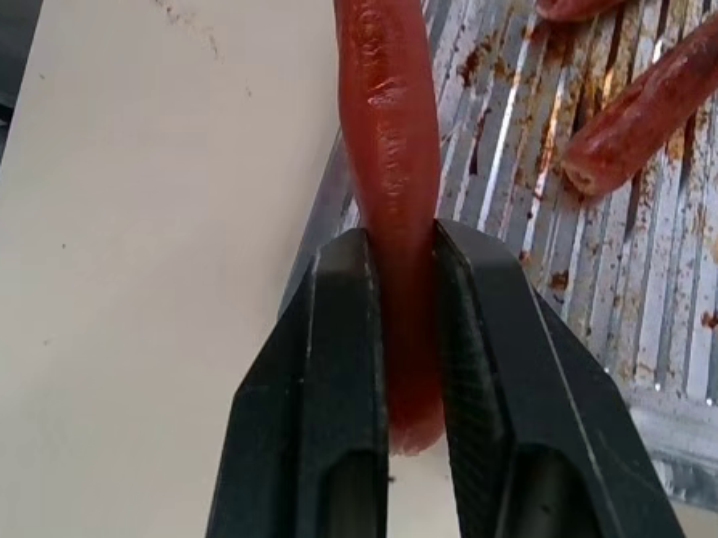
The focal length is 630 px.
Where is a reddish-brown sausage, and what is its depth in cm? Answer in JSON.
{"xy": [386, 87], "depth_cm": 9.7}
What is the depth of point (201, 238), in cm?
16.2
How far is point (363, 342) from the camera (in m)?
0.065
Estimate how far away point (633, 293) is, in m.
0.165
